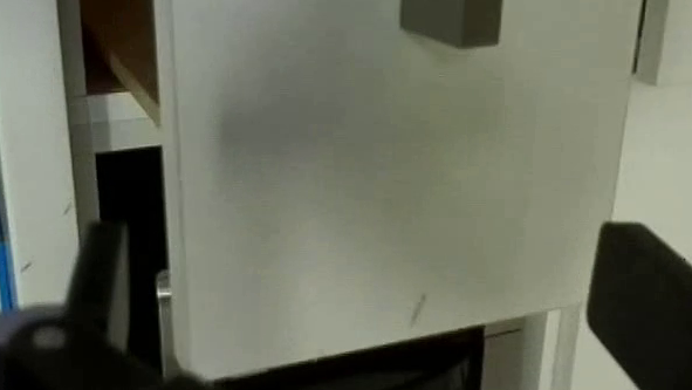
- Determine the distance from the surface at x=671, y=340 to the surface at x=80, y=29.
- Approx. 39.0 centimetres.
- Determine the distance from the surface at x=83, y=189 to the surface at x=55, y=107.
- Approx. 5.5 centimetres.
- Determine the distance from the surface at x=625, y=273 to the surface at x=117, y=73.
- Approx. 37.2 centimetres.
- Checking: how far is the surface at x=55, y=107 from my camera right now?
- Approx. 44.2 centimetres.
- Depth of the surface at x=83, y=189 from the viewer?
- Approx. 47.4 centimetres.
